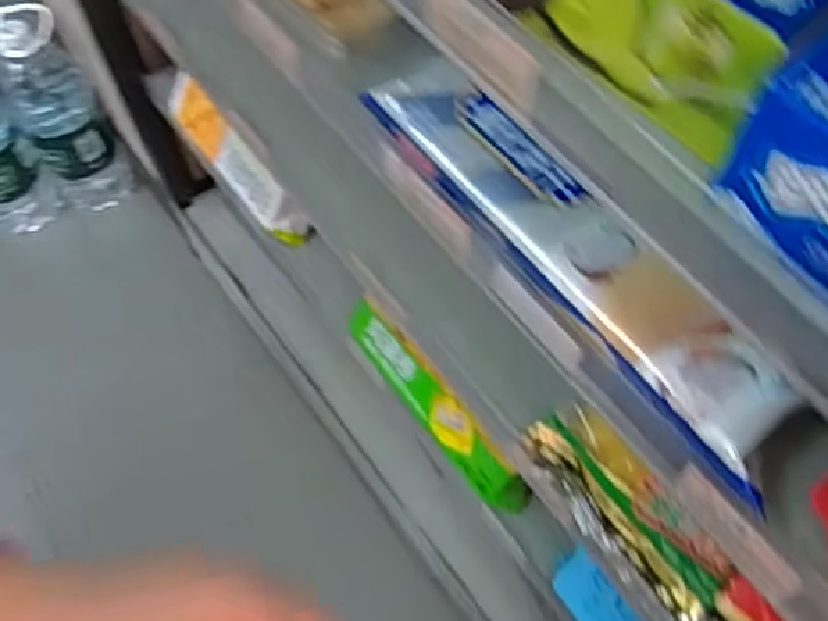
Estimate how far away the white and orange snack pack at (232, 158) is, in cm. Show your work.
Edges: (172, 86), (300, 244)
Real size ≈ 19.7 cm
Size in the image = √((300 − 172)² + (244 − 86)²) = 203 px
Focal length ≈ 870 px
Distance from the camera = focal length × real size ÷ size in the image = 870 × 19.7 ÷ 203 = 84.4 cm
